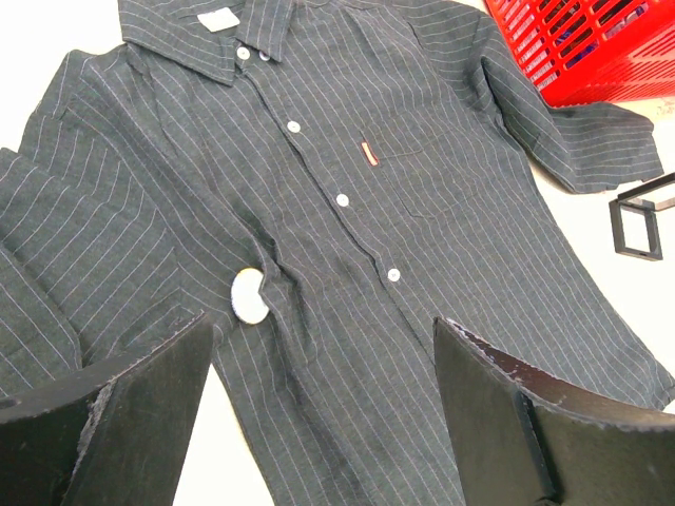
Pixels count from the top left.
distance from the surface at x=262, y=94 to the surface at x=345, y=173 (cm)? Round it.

10 cm.

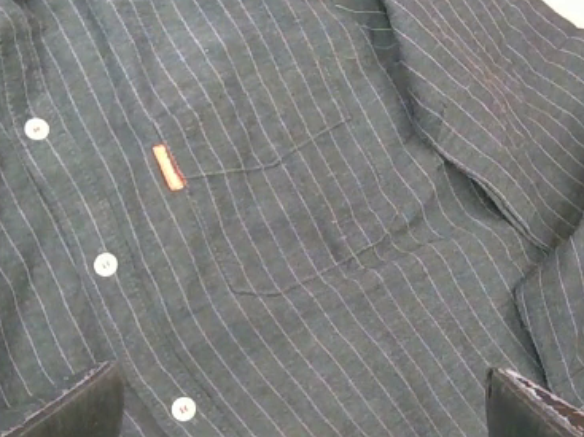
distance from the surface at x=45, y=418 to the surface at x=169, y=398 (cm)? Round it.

21 cm.

